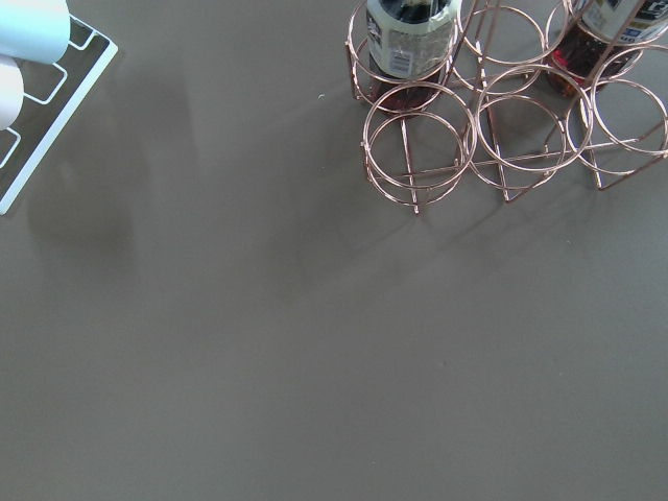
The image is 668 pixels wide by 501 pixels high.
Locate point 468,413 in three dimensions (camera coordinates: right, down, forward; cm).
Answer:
(12.6, 15.1, 45.6)

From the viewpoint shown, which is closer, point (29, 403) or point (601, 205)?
point (601, 205)

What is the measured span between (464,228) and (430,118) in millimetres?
118

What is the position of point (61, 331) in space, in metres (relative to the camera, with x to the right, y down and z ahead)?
(-0.286, 0.082, 0.507)

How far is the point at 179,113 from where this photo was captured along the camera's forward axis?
20.59 inches

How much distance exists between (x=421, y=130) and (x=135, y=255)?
323 mm

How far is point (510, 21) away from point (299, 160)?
0.260 meters

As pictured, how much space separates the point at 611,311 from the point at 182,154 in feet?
1.493

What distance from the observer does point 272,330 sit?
485 millimetres

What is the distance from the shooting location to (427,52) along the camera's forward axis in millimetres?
350

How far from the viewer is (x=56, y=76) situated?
1.748ft

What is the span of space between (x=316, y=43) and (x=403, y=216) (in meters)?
0.209

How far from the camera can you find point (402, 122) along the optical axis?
0.495 metres

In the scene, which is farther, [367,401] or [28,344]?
[28,344]

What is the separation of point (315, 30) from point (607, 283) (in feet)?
1.279

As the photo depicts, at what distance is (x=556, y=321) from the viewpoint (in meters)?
0.459

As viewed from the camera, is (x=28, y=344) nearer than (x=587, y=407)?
No

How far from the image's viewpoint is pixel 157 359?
19.41 inches

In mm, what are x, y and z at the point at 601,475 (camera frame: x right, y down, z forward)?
(242, 202, 438)

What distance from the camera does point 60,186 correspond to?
527 millimetres

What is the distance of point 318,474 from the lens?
463 millimetres
